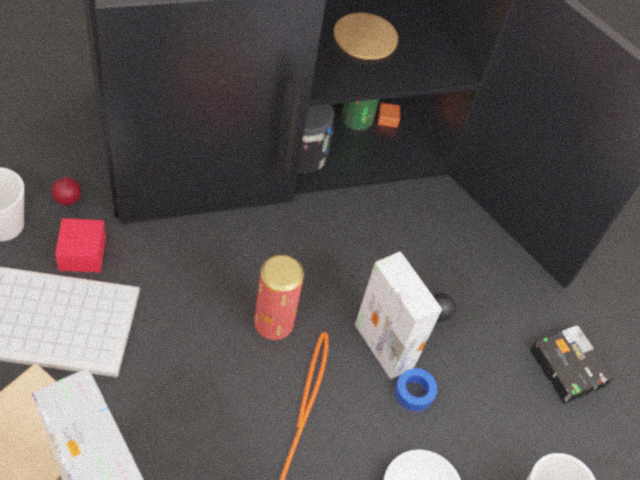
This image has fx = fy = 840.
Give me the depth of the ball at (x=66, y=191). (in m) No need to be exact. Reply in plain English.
Looking through the camera, the ball at (x=66, y=191) is about 1.19 m away.
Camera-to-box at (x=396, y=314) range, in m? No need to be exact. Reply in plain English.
The estimated depth of the box at (x=396, y=314) from the camera is 1.04 m.
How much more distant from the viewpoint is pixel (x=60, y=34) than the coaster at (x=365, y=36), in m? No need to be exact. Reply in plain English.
Compared with the coaster at (x=365, y=36), pixel (x=60, y=34) is farther from the lens by 0.22 m.
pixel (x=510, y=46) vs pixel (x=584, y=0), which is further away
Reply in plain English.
Of pixel (x=510, y=46) and pixel (x=584, y=0), the more remote from the camera is pixel (x=584, y=0).
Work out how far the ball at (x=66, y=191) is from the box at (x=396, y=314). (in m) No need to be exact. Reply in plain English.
The real-world distance between the ball at (x=66, y=191) and the box at (x=396, y=314) is approximately 0.50 m.
